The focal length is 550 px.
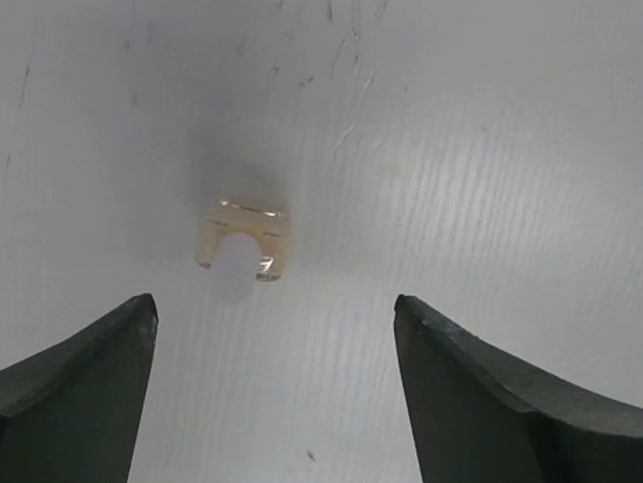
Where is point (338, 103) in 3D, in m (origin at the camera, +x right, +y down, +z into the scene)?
(0.006, -0.055, 0.223)

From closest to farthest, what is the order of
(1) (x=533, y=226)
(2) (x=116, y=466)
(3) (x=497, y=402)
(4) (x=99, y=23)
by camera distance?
(3) (x=497, y=402)
(2) (x=116, y=466)
(4) (x=99, y=23)
(1) (x=533, y=226)

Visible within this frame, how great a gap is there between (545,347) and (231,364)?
0.14 metres

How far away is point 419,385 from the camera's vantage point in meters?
0.13

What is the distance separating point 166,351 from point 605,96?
21.5 centimetres

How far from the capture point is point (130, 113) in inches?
8.76

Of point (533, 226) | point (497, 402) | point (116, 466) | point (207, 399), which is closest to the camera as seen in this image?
point (497, 402)

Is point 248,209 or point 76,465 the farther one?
point 248,209

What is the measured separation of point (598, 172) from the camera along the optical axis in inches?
9.17

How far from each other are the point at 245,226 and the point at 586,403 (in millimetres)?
153

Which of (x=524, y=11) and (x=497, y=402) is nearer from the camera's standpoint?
(x=497, y=402)

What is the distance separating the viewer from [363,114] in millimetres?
225

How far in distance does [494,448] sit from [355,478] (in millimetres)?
208

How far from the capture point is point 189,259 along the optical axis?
9.48 inches

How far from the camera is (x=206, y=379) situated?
0.844 feet

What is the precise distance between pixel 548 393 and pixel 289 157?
0.16 m

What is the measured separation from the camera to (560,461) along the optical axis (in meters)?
0.07

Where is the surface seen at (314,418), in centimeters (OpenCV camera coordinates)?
(-0.4, 8.5, 26.4)

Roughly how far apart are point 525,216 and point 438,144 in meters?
0.05

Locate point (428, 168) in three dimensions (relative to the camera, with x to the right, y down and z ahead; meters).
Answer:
(0.044, -0.030, 0.231)

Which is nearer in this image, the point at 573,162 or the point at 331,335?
the point at 573,162

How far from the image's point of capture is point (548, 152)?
0.755ft

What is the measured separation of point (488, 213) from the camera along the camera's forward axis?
0.778 feet
